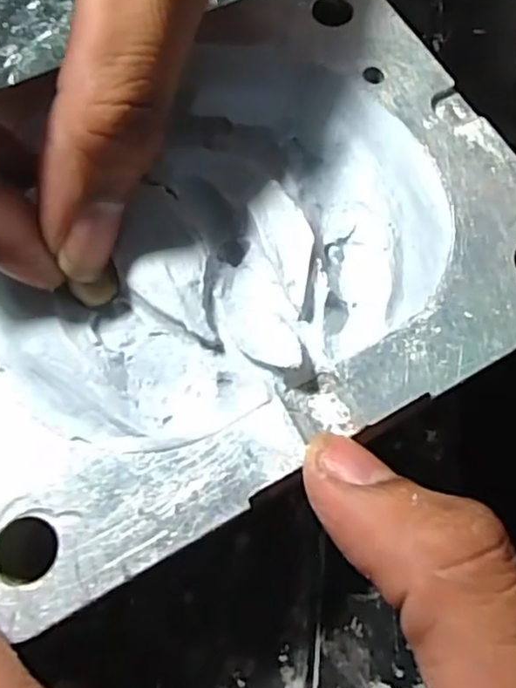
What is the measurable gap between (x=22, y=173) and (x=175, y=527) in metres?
0.072

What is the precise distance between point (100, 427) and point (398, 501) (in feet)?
0.178

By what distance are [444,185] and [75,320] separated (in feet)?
0.276

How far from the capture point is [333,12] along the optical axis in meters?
0.149

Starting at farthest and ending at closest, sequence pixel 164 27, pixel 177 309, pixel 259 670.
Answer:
pixel 259 670, pixel 177 309, pixel 164 27

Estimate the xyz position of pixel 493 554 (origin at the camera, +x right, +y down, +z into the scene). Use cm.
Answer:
(3.4, 3.0, 9.6)

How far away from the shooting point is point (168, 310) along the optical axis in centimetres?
12.1

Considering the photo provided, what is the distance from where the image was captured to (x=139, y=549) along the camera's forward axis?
0.372ft

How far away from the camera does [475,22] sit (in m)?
1.120

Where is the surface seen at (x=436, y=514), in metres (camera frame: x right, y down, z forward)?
(0.027, 0.025, 0.099)

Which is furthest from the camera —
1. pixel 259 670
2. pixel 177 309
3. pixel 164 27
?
pixel 259 670

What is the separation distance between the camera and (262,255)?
0.129 metres

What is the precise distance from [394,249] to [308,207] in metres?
0.021

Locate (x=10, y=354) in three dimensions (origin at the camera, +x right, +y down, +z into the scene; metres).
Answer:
(-0.046, 0.001, 0.119)

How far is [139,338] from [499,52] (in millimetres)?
1244

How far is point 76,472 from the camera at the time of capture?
0.382 ft

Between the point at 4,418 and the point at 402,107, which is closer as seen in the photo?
the point at 4,418

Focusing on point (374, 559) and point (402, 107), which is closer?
point (374, 559)

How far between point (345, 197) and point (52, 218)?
2.51 inches

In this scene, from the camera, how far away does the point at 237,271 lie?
132 mm

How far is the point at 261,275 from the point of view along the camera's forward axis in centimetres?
13.0

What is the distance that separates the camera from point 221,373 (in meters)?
0.122
